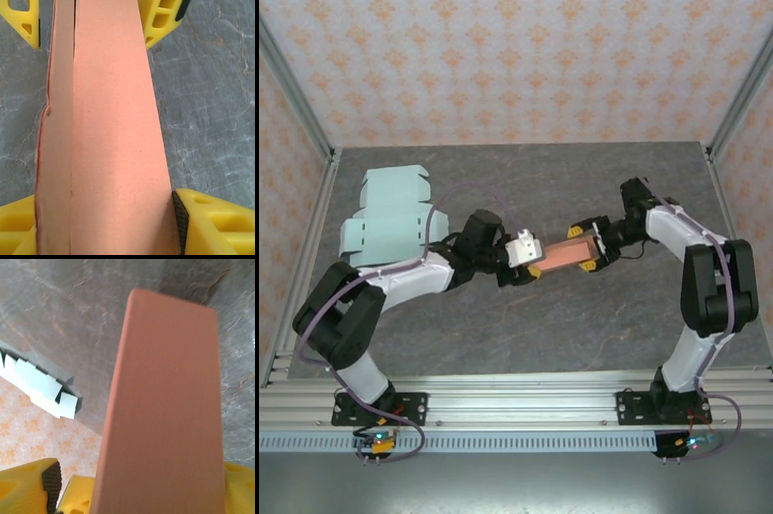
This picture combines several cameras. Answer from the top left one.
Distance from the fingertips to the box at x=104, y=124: 31 mm.
